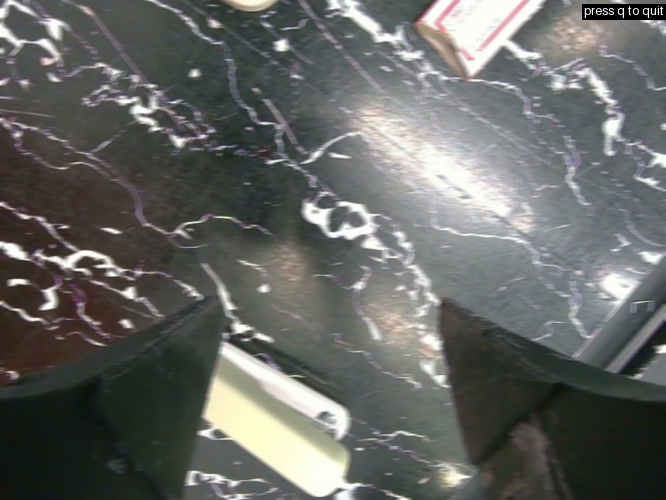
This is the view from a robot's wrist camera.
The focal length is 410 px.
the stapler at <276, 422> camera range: 219 mm
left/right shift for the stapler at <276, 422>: 29 mm to the left
